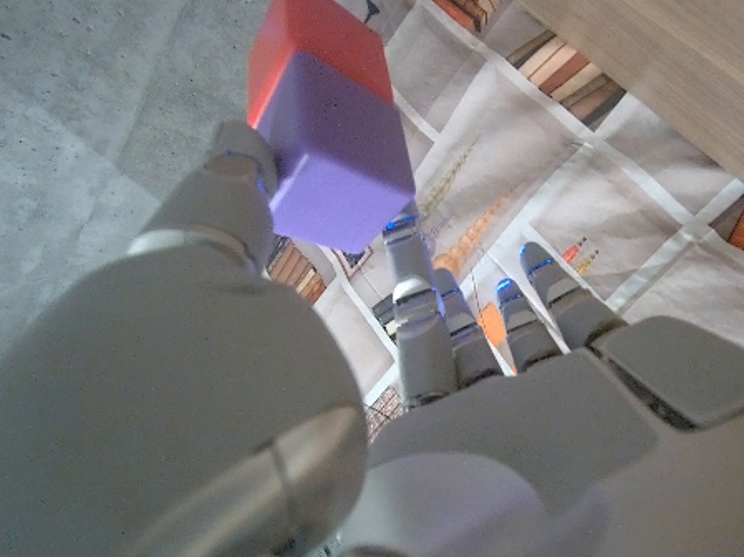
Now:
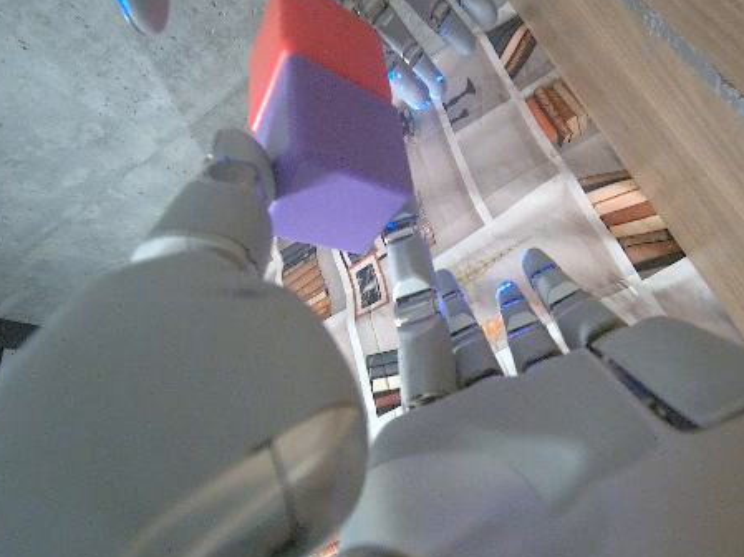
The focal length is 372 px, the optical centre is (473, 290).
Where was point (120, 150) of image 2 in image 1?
[60, 215]
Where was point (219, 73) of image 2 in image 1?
[118, 96]
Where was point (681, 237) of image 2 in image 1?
[617, 74]
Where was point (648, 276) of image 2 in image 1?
[598, 125]
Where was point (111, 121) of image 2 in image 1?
[37, 189]
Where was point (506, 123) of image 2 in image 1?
[420, 30]
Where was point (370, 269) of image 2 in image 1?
hidden
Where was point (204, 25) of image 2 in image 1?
[78, 49]
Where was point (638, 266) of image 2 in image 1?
[586, 120]
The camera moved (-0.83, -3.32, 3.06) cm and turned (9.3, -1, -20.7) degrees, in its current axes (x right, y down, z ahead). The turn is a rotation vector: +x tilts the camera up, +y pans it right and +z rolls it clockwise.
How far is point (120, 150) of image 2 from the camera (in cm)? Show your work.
Same point in image 1: (60, 215)
Lens distortion: small, but non-square pixels can throw off triangulation
Depth ≈ 77.7 cm
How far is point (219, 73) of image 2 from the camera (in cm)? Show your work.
Same point in image 1: (118, 96)
Lens distortion: small, but non-square pixels can throw off triangulation
Depth ≈ 72.3 cm
